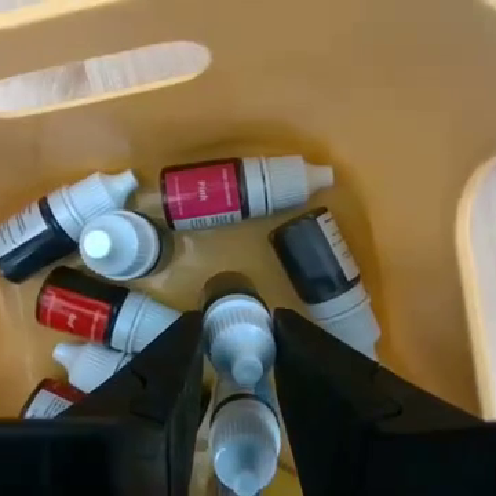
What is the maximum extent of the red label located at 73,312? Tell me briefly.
About 2.2 cm.
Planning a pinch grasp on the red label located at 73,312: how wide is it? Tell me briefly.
Probably around 1.1 cm.
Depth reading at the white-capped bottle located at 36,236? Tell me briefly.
Looks like 12.9 cm.
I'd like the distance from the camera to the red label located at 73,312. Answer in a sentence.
The depth is 12.8 cm.
